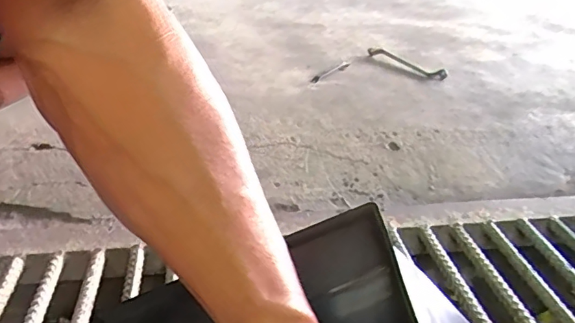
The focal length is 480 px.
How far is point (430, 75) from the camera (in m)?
1.13
